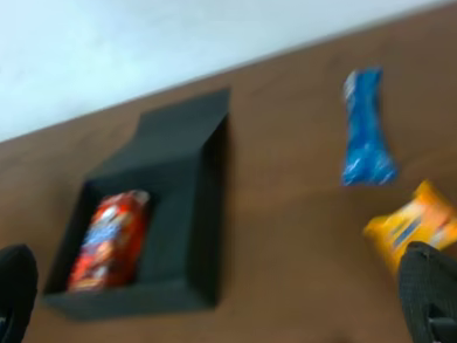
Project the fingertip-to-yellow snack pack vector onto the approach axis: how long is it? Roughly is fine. 10 inches.
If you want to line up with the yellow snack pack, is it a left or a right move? Right.
